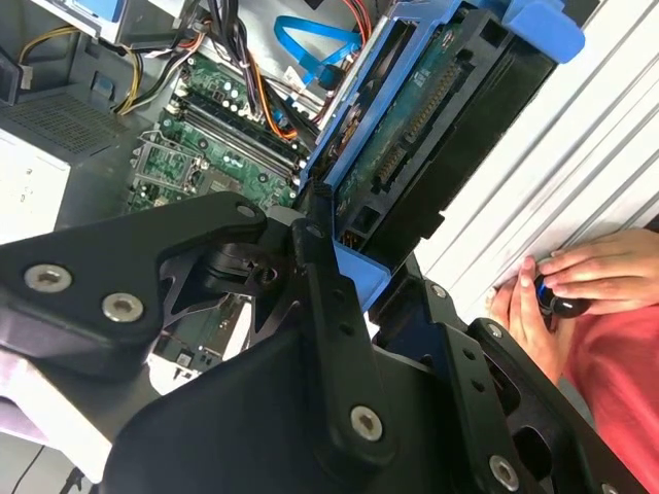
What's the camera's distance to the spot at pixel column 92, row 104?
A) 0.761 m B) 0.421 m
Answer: B
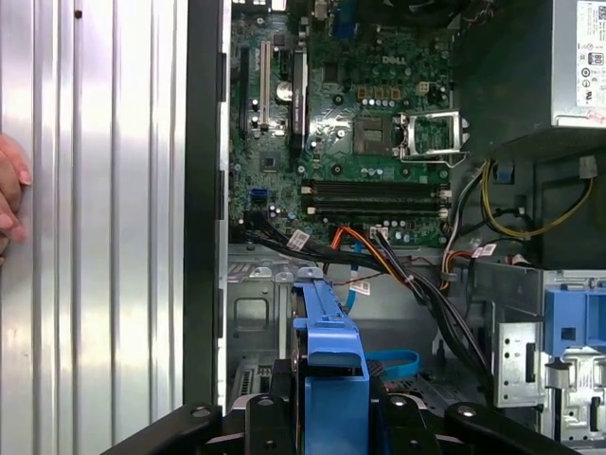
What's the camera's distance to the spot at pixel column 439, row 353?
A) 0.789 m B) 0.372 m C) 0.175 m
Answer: B
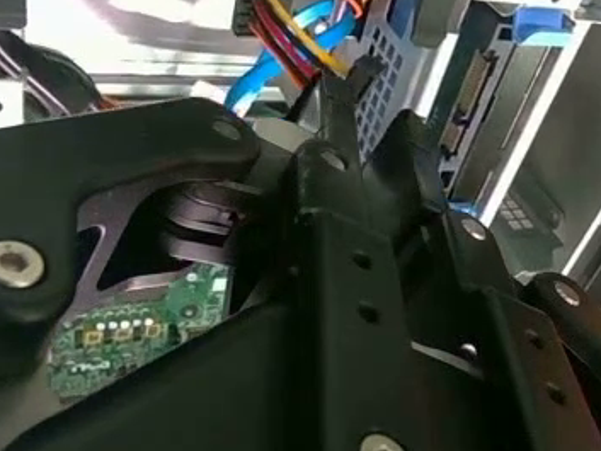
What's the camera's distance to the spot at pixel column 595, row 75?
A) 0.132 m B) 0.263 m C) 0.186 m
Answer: B
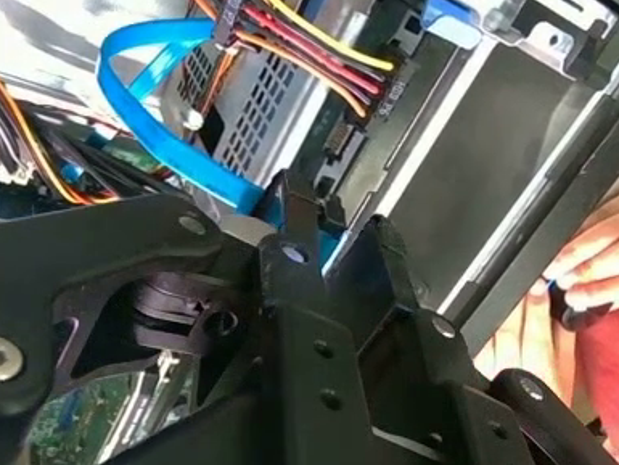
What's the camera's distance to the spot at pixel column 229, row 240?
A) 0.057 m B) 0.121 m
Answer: B
